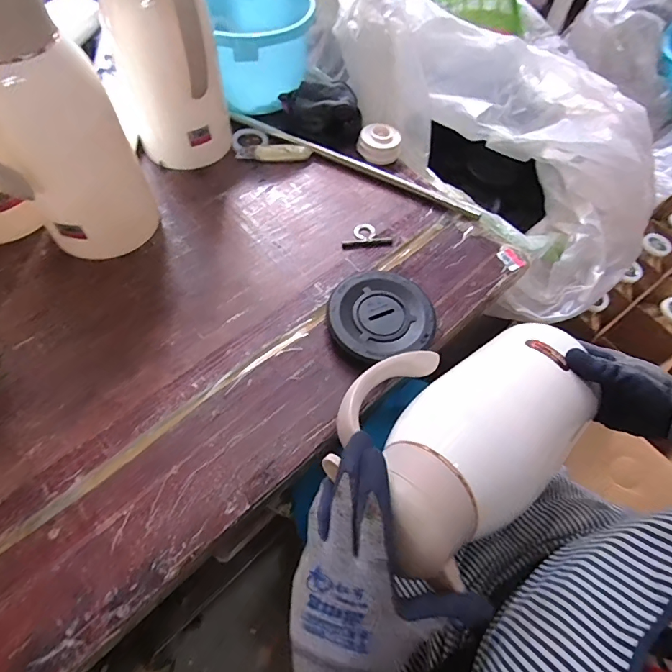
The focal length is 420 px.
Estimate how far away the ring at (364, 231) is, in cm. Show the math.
Opposite edges: (353, 232), (375, 231)
Physical span: about 3.2 cm
Apparent span = sqrt((375 - 353)^2 + (232 - 231)^2) = 22 px
Distance from the camera = focal length * physical span / apparent span = 420 * 3.2 / 22 = 61.1 cm
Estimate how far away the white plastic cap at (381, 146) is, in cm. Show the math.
Opposite edges: (356, 144), (401, 144)
Physical span: about 7.0 cm
Apparent span = 401 - 356 = 45 px
Distance from the camera = focal length * physical span / apparent span = 420 * 7.0 / 45 = 65.3 cm
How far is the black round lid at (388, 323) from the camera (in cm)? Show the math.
Opposite edges: (326, 318), (436, 318)
Physical span: about 13.2 cm
Apparent span = 436 - 326 = 110 px
Distance from the camera = focal length * physical span / apparent span = 420 * 13.2 / 110 = 50.4 cm
